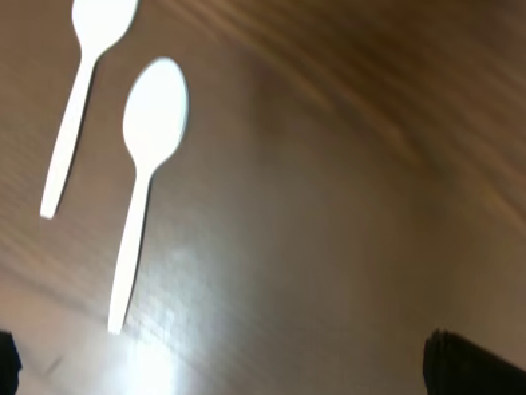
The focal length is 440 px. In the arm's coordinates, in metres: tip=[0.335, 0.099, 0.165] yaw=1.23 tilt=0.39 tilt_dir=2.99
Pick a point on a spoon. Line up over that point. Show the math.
Spoon: pixel (157, 102)
Spot straight below the gripper: (235, 236)
Offset right in the image ≈ -0.049 m
Offset up in the image ≈ 0.081 m
Image right, in the arm's axes = (cos(yaw), sin(yaw)) = (cos(1.23), sin(1.23)) = (0.334, 0.942)
Image up, in the arm's axes = (-sin(yaw), cos(yaw)) = (-0.942, 0.334)
Move = offset right · image right + offset up · image up = -0.049 · (0.334, 0.942) + 0.081 · (-0.942, 0.334) = (-0.093, -0.019) m
New position = tip + move = (0.335, 0.099) + (-0.093, -0.019) = (0.242, 0.080) m
Distance to move = √((-0.093)² + (-0.019)²) = 0.095 m
Lined up already (within 0.02 m)? 0.095 ≥ 0.02, so no
